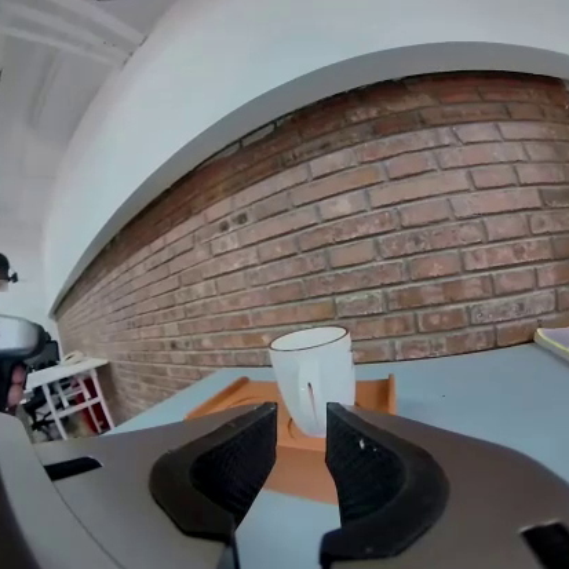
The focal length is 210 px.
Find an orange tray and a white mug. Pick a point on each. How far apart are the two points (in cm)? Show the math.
Orange tray: at (301, 473), depth ≈ 15.7 cm
White mug: at (313, 368), depth ≈ 15.5 cm
Gap across the image ≈ 10.3 cm
Depth gap = 15.7 − 15.5 = 0.2 cm
Straight-line distance = √(gap across the image² + depth gap²) = √(10.3² + 0.2²) = 10.3 cm
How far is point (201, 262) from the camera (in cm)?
64.4
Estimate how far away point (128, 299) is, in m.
0.90
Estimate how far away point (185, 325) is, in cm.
71.9
